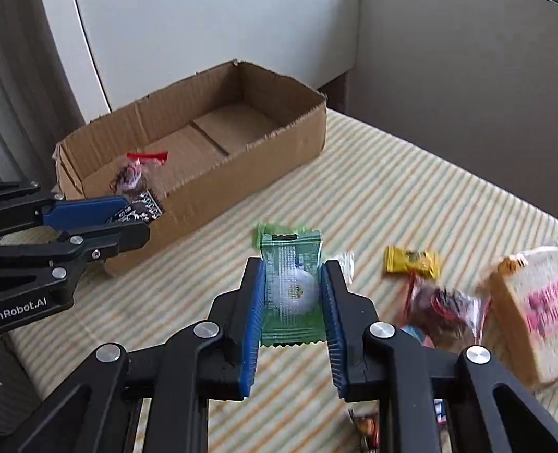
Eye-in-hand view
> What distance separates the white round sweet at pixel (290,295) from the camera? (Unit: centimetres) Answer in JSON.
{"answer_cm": 11.6}
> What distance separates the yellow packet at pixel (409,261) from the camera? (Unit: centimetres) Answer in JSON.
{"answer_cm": 23.7}
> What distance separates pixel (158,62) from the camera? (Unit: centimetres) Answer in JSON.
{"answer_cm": 36.8}
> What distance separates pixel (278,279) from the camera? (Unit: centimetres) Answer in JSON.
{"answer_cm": 11.9}
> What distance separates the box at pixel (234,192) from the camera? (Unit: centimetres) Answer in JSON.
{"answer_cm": 27.8}
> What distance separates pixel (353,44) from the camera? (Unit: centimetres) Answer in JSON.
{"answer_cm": 68.4}
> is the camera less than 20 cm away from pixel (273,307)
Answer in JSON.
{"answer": true}
